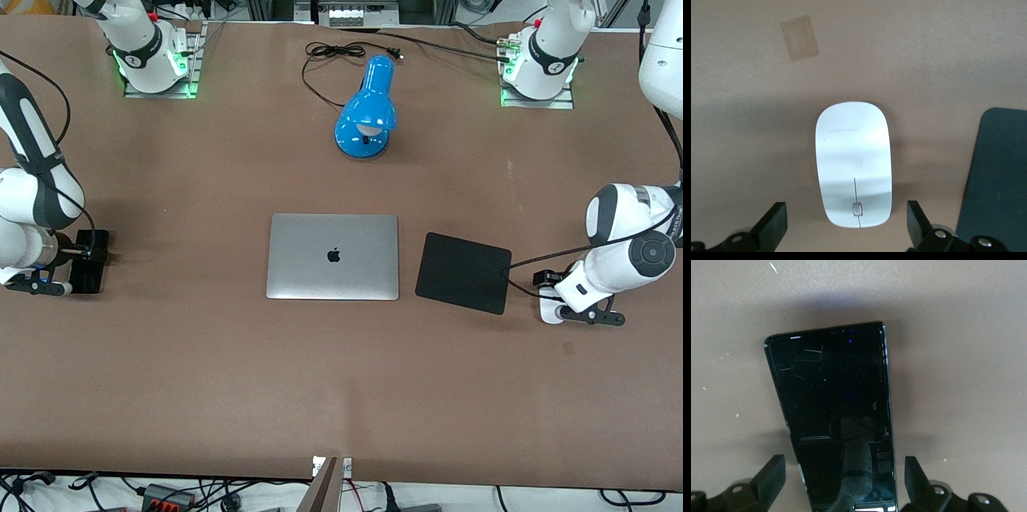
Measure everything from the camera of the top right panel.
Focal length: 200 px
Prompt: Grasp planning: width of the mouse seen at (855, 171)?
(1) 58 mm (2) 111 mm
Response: 1

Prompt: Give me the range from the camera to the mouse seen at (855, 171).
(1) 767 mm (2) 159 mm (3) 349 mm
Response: 2

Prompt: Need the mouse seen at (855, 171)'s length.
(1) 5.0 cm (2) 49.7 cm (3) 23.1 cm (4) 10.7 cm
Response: 4

